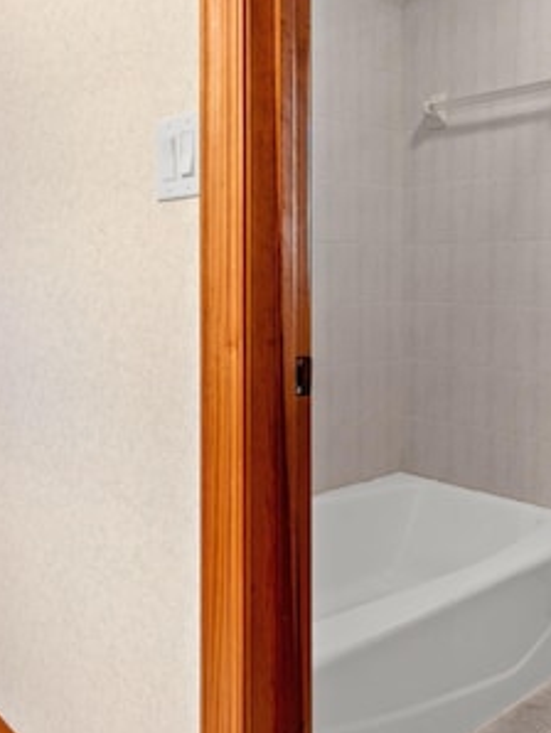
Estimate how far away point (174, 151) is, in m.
1.058
